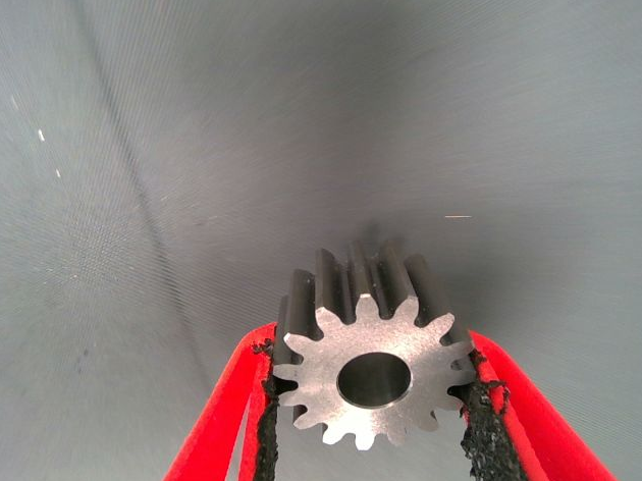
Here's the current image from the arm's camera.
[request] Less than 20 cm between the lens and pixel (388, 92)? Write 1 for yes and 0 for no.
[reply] 1
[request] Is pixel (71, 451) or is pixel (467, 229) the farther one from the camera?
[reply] Pixel (71, 451)
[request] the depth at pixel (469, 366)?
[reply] 7.9 cm
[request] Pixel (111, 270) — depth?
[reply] 11.7 cm
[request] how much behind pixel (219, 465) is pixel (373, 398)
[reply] 2.1 cm
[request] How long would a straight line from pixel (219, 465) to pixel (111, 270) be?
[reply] 7.6 cm
